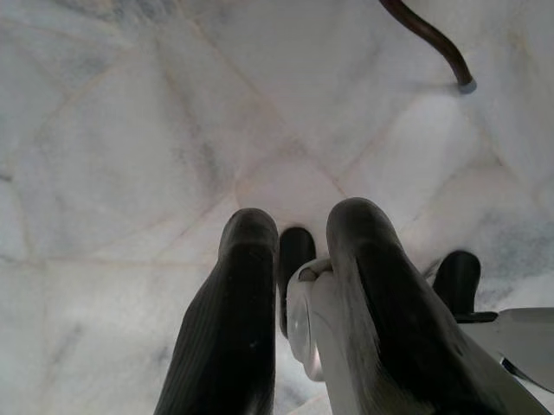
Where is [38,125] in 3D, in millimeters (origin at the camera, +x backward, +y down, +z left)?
(-628, -146, 425)

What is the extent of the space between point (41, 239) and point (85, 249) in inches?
3.14

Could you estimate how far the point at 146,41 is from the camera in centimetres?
63.3

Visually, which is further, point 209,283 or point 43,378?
point 43,378

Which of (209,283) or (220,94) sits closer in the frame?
(209,283)

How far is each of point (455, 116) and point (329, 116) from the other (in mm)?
230

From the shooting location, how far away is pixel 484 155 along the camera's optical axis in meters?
0.640

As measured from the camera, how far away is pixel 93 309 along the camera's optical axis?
2.072ft

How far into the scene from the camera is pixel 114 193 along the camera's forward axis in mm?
630

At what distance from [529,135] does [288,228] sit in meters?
0.469

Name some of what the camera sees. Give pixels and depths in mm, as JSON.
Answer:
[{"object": "pale stone floor", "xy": [130, 130], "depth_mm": 631}]

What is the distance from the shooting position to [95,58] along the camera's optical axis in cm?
63.2

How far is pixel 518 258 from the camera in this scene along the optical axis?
633 mm

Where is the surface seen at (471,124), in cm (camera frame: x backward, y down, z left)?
(-64.1, -15.1, -34.9)

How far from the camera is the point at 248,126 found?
633 millimetres

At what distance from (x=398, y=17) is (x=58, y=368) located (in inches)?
31.38

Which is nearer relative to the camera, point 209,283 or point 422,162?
point 209,283

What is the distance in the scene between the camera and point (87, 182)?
2.065 ft
